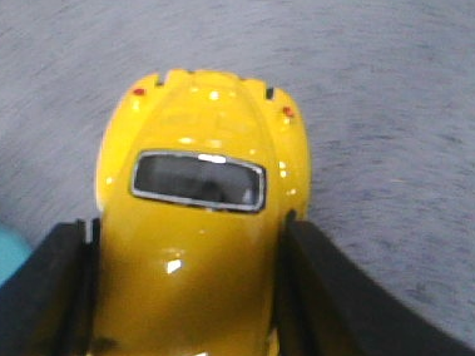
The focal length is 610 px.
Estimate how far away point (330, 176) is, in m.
0.315
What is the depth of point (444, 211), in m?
0.294
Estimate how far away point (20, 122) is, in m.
0.385
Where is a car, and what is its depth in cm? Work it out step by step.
Location: (202, 174)
Edges: (101, 253), (273, 278)
Size in the image = √((273 - 101)² + (278 - 253)²) = 174 px
Physical size ≈ 3.3 cm
Depth = focal length × physical size / size in the image = 610 × 3.3 / 174 = 11.6 cm
